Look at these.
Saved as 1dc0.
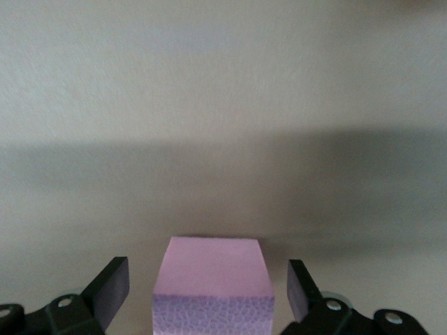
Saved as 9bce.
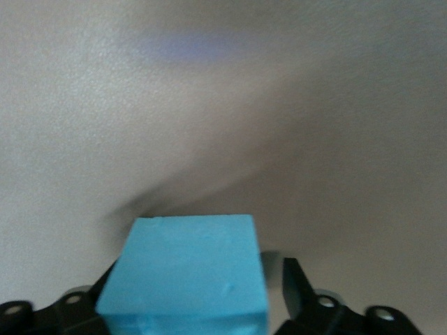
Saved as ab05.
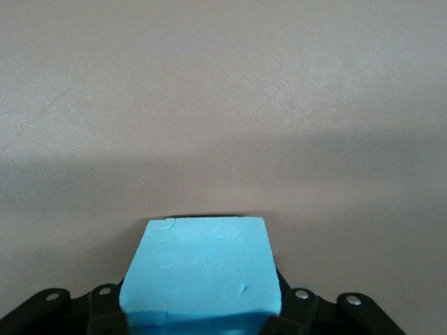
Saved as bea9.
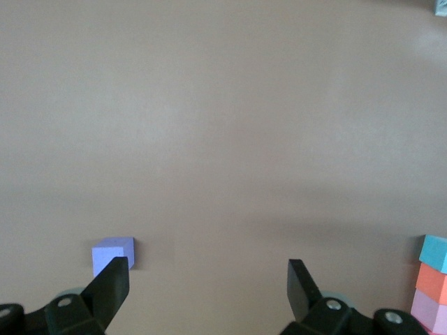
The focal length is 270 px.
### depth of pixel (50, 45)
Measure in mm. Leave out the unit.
547

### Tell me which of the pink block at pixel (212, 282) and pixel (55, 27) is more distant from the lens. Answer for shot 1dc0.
pixel (55, 27)

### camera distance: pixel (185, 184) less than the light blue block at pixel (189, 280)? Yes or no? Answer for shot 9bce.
No

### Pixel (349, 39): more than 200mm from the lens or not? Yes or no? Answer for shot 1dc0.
No

